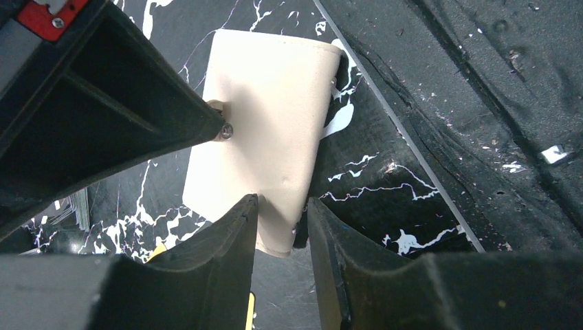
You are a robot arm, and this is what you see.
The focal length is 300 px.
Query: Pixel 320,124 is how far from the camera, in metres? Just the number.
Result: 0.139
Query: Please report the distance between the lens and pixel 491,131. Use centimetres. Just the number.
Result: 11.9
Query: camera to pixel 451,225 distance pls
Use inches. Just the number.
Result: 4.7
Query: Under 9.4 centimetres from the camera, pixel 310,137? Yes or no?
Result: No.
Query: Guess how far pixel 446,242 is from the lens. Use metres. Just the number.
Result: 0.121
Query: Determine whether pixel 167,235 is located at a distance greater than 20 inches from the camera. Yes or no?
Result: No.
